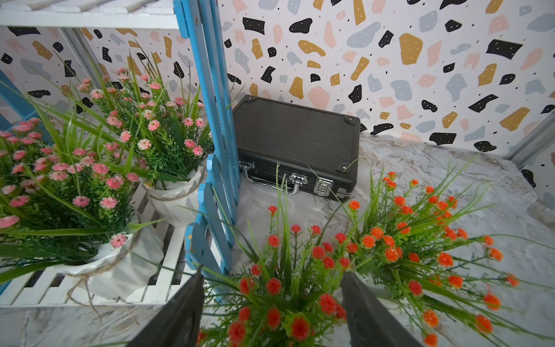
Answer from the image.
* **depth at the spot at pixel column 418, row 225:** 16.9cm
* **depth reading for the spot at pixel column 247, row 29:** 45.6cm
* **range the spot at pixel column 166, row 300 to the spot at pixel column 370, row 156:** 46.3cm
* **farther of the spot at pixel column 166, row 300 and the spot at pixel column 370, row 156:** The spot at pixel column 370, row 156
* **camera range to the spot at pixel column 141, row 175:** 19.9cm
